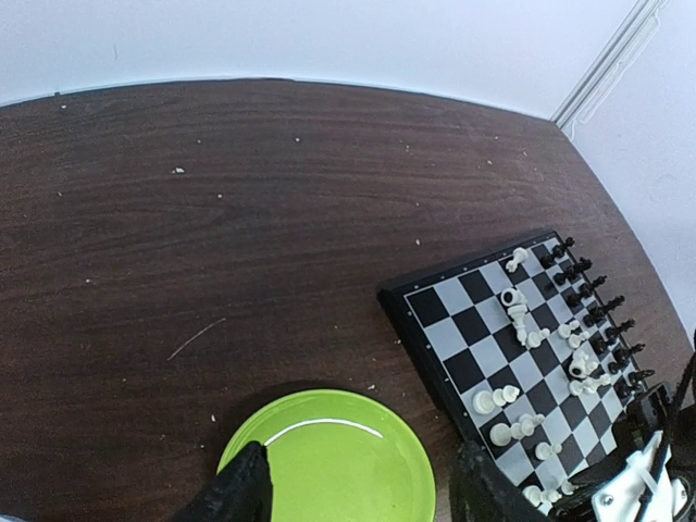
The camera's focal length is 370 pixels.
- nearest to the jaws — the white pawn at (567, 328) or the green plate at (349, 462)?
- The green plate
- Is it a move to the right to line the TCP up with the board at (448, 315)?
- Yes
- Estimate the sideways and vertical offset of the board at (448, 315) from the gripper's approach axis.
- Right by 7.6 cm, down by 7.8 cm
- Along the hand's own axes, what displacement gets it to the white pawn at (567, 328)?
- Right by 21.9 cm, down by 11.1 cm, forward by 22.7 cm
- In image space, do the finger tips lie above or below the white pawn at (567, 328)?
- Below
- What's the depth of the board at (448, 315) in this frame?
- 31.2 cm
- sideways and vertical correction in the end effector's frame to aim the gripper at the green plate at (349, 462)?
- Left by 0.8 cm, down by 13.4 cm
